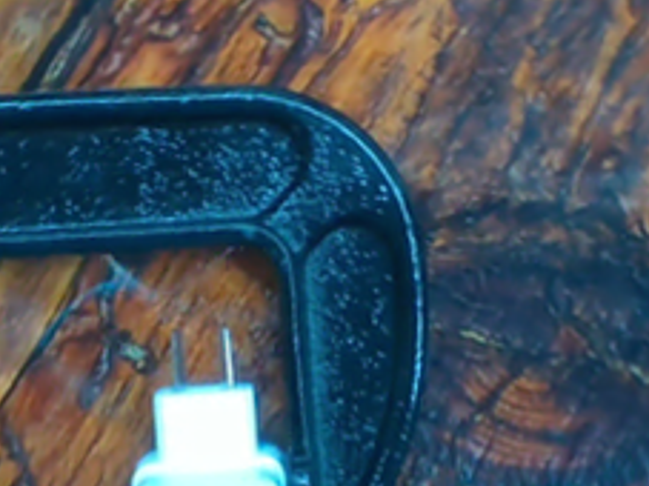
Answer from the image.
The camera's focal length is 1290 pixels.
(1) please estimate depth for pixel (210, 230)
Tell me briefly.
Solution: Close to 0.355 metres.
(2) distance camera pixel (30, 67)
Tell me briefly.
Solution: About 0.366 metres from the camera.
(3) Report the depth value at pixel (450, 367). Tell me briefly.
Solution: 0.375 metres.
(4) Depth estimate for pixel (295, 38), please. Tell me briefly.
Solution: Roughly 0.368 metres.
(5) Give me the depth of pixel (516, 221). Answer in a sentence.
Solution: Its depth is about 0.373 metres.
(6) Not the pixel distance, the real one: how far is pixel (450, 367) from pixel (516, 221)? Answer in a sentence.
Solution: That's roughly 0.046 metres.
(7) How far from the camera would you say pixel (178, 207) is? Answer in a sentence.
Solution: I'd say 0.358 metres.
